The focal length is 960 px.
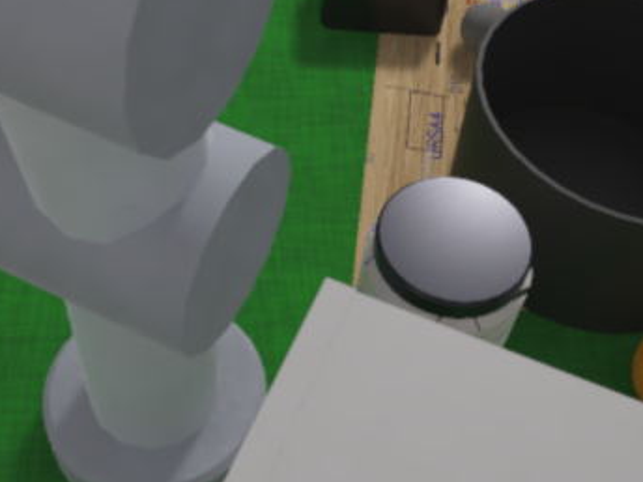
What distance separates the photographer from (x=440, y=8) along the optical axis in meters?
0.72

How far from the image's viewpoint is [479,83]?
21.74 inches

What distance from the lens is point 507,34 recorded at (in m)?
0.61

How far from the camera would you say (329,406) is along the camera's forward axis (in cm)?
22.7

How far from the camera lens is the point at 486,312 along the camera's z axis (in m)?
0.47

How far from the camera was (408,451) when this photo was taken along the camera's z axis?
222 mm

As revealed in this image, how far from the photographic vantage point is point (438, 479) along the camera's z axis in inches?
8.62

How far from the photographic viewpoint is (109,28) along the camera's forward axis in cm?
21.8
